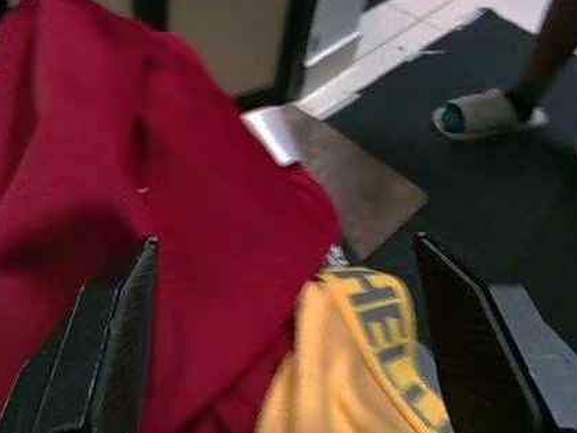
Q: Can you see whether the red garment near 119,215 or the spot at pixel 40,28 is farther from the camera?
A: The spot at pixel 40,28.
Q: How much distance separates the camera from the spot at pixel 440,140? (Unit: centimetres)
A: 115.2 cm.
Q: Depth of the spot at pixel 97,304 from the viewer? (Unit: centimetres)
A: 8.1 cm.
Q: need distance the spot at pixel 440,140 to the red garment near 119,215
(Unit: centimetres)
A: 108.6 cm.
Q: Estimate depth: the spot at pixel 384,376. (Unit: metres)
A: 0.187 m.
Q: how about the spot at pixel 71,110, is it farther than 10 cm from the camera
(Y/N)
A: Y.
